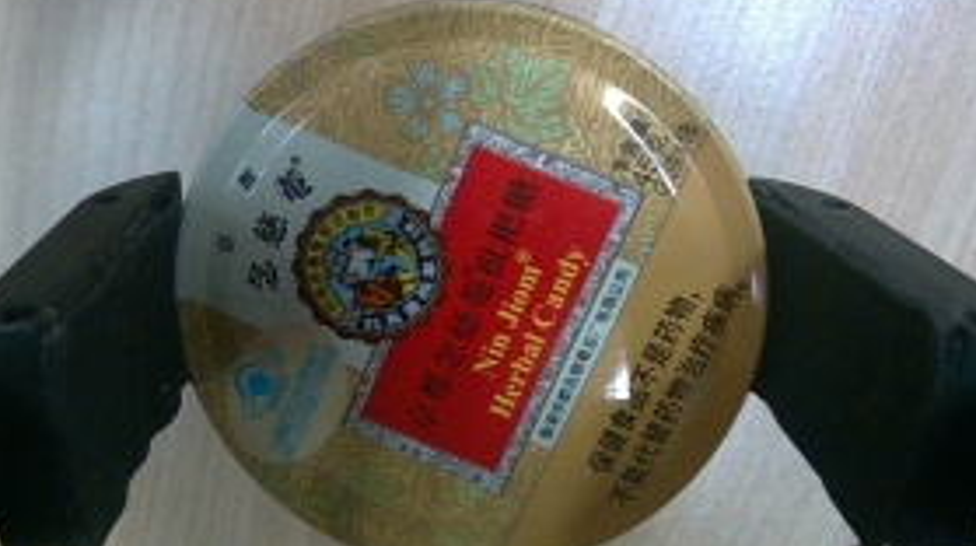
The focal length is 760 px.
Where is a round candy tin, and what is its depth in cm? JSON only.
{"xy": [474, 246], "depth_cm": 8.4}
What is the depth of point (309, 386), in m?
0.089
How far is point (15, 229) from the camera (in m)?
0.138
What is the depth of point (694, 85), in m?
0.120
